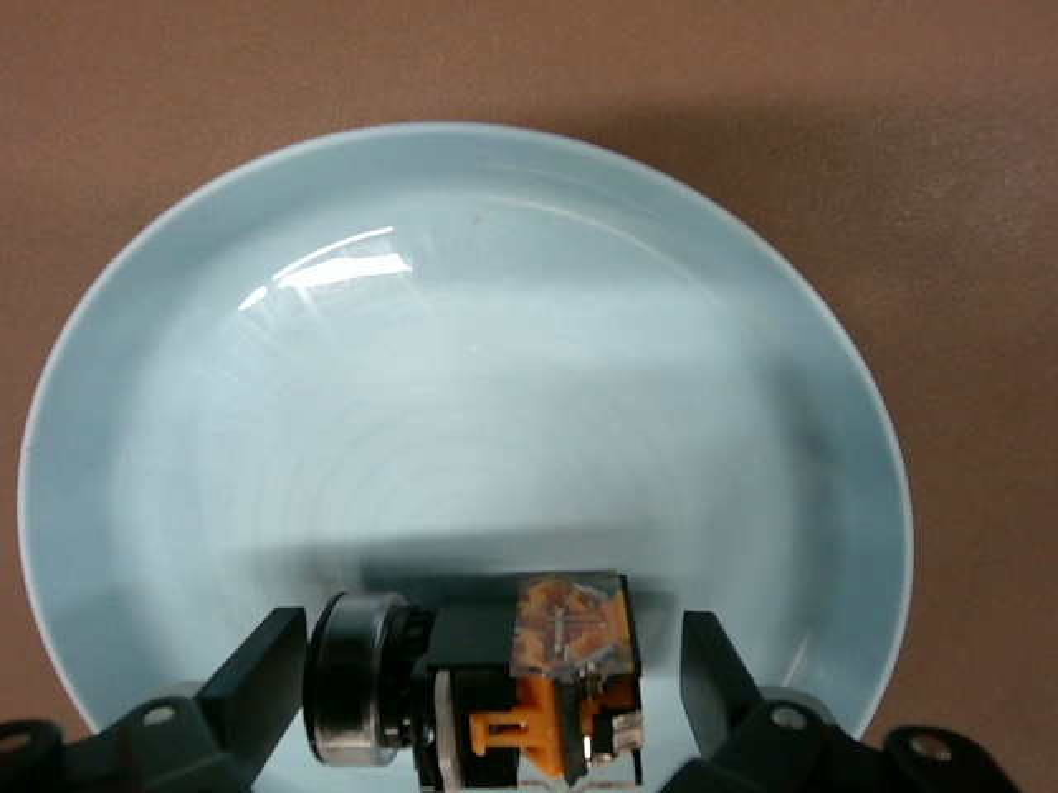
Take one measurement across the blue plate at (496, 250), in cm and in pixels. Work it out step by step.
Physical size ≈ 17.0 cm
Edge pixels: (35, 395), (908, 495)
Size in the image = √((908 - 35)² + (495 - 395)²) = 879 px
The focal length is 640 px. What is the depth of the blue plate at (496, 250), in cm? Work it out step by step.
Distance = focal length · physical size / size in the image = 640 · 17.0 / 879 = 12.4 cm
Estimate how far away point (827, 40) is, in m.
0.119
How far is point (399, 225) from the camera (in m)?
0.125
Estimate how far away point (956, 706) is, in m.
0.156
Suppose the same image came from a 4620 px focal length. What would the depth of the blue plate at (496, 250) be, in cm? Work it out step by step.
Distance = focal length · physical size / size in the image = 4620 · 17.0 / 879 = 89.4 cm
